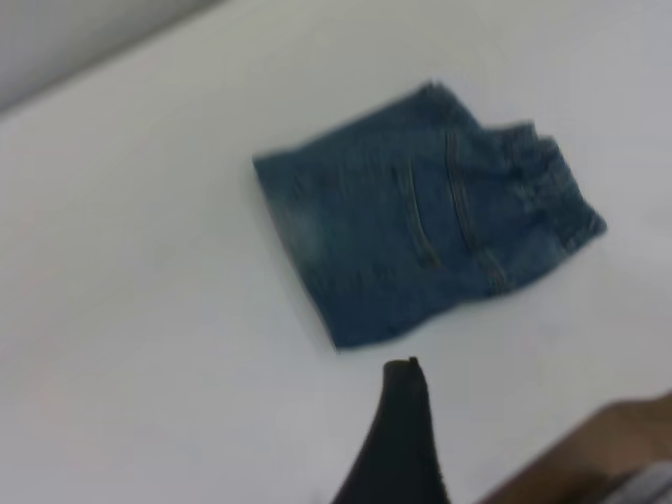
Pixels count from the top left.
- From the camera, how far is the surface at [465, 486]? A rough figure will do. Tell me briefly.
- Measured from the camera, the surface at [465, 486] is 0.53 m away.
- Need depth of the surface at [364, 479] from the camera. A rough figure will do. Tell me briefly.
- The range from the camera to the surface at [364, 479] is 0.09 m.
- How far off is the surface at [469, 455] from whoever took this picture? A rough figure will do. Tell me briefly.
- From the lens, the surface at [469, 455] is about 0.54 m away.
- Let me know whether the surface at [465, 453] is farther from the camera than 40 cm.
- Yes.
